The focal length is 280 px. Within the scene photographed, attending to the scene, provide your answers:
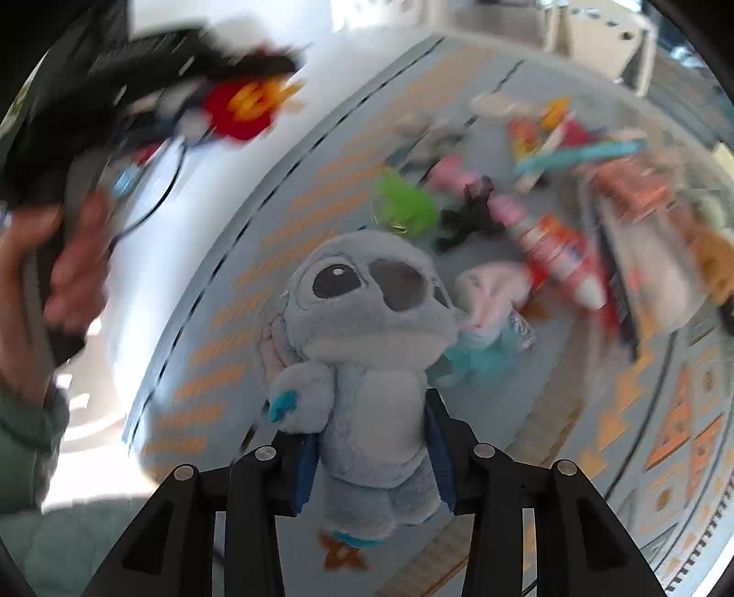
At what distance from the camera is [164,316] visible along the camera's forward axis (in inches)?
8.88

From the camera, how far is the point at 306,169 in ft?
0.703

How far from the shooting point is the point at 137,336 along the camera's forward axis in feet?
0.776

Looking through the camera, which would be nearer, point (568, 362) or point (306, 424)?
point (306, 424)

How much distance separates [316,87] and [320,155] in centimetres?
17.0

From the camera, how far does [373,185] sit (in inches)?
7.46

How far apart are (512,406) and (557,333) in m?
0.049

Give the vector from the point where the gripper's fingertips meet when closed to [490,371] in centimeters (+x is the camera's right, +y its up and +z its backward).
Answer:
(6.2, 1.3, -1.0)

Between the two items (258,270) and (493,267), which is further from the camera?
(258,270)

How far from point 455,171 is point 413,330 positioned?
14.0 centimetres

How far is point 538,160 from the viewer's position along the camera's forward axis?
0.468 ft

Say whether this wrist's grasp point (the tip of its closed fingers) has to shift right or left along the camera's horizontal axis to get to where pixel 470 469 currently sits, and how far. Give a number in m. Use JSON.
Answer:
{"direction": "right", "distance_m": 0.028}

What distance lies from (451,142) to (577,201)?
0.106 metres

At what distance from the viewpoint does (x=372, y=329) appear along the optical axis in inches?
4.03

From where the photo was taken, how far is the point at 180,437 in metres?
0.187

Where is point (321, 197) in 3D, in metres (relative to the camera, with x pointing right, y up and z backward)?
(-0.038, 0.099, -0.200)

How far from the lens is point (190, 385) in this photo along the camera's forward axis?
0.195 m

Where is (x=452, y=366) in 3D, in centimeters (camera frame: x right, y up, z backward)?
(4.1, -2.0, -13.9)

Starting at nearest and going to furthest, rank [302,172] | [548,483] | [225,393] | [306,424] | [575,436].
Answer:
[548,483]
[306,424]
[575,436]
[225,393]
[302,172]

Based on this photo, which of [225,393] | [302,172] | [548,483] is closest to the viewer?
[548,483]

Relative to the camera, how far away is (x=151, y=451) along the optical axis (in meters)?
0.197

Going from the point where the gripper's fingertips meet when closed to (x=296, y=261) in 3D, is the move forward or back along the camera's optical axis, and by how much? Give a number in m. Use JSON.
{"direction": "forward", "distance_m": 0.061}

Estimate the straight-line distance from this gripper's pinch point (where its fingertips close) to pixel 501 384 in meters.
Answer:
0.069

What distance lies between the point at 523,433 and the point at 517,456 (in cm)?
1.3

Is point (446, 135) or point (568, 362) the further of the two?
point (446, 135)

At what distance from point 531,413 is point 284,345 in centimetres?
12.9

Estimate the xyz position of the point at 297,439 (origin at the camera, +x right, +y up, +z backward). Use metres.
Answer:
(-0.024, -0.038, -0.088)
